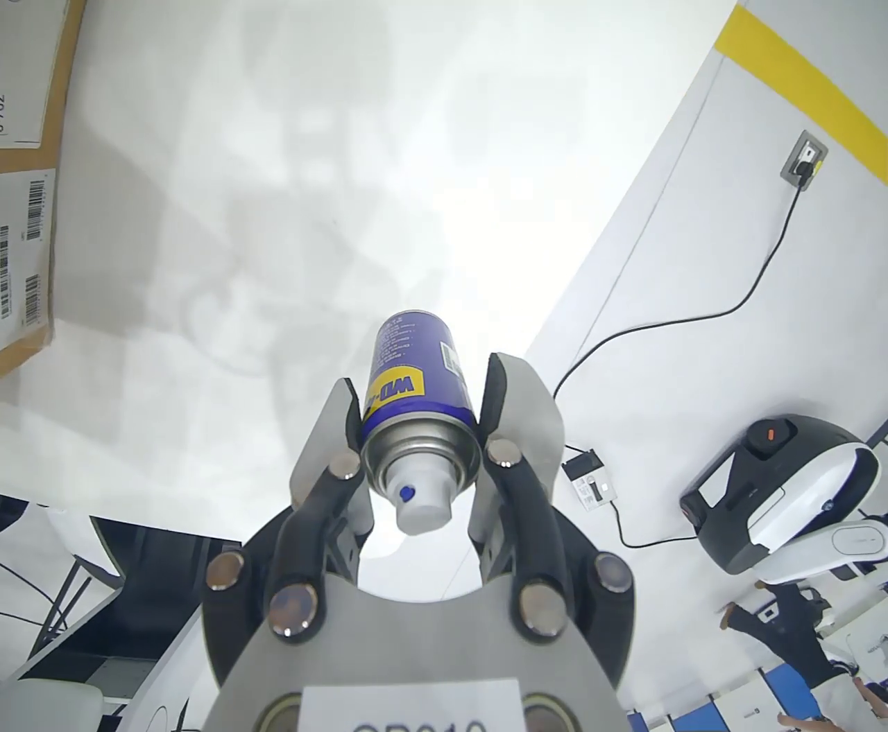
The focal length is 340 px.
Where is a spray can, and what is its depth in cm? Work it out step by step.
Location: (420, 456)
Edges: (363, 436), (470, 406)
Apparent size = √((470 - 363)² + (436 - 406)²) = 111 px
Physical size ≈ 3.4 cm
Depth = focal length · physical size / apparent size = 340 · 3.4 / 111 = 10.4 cm
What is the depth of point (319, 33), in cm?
15.1
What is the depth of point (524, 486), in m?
0.078
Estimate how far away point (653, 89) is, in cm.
18.1
